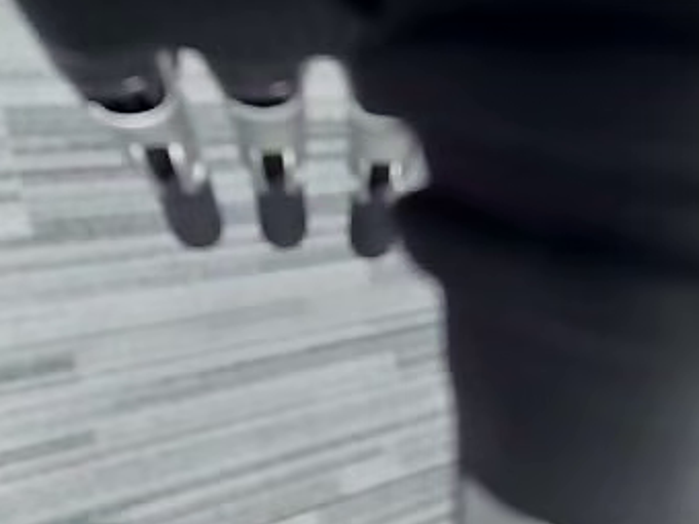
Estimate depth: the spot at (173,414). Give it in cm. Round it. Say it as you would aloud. fifty-nine centimetres
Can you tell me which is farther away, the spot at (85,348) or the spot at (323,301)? the spot at (323,301)
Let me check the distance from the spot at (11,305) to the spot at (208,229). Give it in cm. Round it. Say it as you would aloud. forty-eight centimetres
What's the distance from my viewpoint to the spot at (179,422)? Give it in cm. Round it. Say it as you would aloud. fifty-nine centimetres
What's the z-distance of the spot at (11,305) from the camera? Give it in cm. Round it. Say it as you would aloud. fifty-eight centimetres
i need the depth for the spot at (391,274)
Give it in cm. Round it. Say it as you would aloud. seventy-three centimetres
